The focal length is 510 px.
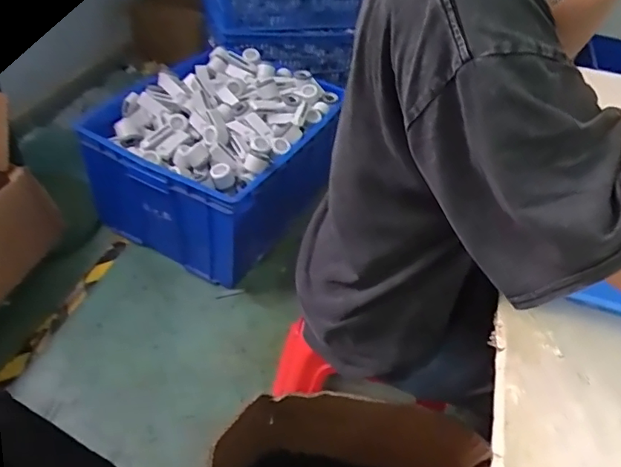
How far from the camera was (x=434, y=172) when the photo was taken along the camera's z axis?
46.4 cm

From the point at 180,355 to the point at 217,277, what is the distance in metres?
0.28

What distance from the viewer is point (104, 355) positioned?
132.7 centimetres

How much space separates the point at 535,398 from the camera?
532mm

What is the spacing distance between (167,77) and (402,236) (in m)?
1.21

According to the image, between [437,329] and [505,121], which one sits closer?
[505,121]

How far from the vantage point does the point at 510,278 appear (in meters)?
0.47

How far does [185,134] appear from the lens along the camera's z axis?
4.724 ft

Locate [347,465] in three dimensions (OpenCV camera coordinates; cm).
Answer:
(7.2, 45.6, 99.3)

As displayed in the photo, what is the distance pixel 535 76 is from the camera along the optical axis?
383 mm

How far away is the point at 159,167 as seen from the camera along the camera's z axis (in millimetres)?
1325

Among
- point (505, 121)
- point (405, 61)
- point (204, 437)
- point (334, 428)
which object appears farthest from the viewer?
point (204, 437)

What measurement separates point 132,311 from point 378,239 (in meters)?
1.05

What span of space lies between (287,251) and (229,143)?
0.44 metres

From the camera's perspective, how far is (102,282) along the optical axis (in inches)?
59.33

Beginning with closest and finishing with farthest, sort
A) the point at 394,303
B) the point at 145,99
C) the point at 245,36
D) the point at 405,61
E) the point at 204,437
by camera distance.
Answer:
1. the point at 405,61
2. the point at 394,303
3. the point at 204,437
4. the point at 145,99
5. the point at 245,36

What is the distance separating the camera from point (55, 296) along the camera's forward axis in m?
1.43

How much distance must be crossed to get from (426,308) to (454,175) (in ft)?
0.81

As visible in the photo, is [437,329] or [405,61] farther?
[437,329]

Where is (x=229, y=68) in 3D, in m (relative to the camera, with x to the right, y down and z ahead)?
(-0.279, -0.564, 1.731)

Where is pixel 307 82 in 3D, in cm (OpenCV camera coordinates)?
(-1.1, -50.8, 169.7)

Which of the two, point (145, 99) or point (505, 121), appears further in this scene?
point (145, 99)

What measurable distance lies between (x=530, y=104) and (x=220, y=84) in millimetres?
1443
